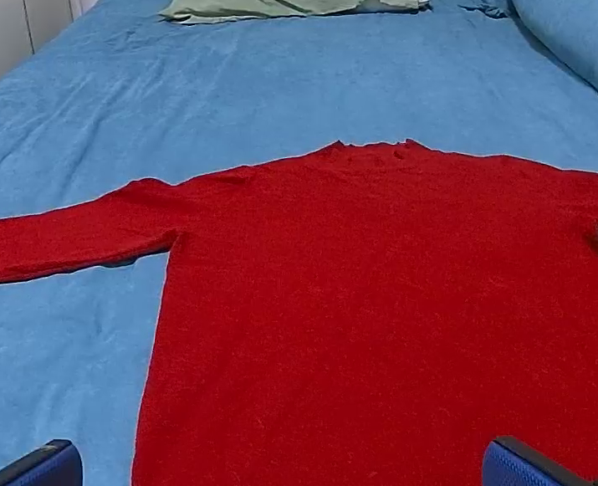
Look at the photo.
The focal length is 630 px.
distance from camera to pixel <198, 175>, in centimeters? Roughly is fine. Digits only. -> 75
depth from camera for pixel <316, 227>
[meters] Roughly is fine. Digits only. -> 0.61
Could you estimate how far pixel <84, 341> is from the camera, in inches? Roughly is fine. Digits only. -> 19
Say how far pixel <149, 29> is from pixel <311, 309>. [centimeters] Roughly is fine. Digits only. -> 111
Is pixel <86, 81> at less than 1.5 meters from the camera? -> yes
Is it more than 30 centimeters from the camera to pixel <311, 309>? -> yes
